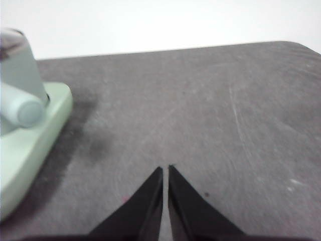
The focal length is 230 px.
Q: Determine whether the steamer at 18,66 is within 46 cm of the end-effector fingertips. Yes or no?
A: yes
